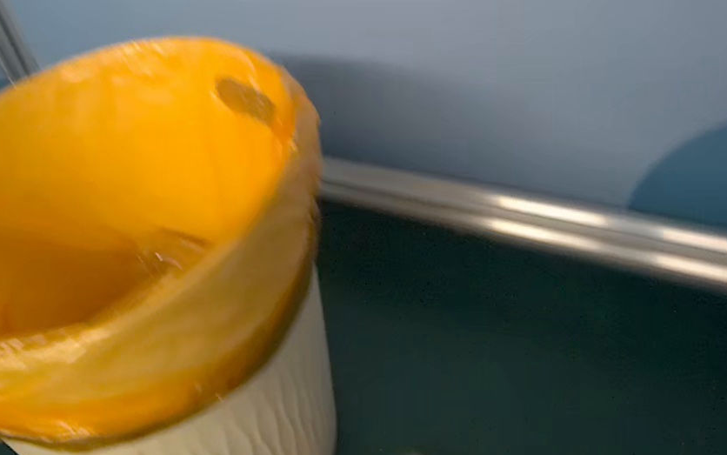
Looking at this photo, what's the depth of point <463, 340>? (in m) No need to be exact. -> 0.58 m
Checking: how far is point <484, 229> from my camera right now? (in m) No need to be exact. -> 0.58 m
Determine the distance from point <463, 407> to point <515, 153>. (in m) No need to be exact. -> 0.22 m
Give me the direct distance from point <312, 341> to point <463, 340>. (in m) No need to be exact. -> 0.23 m
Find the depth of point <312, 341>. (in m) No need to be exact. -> 0.39 m
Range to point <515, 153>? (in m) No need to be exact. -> 0.57 m
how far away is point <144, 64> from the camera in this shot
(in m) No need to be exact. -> 0.42 m
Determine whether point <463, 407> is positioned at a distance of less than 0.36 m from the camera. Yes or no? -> no
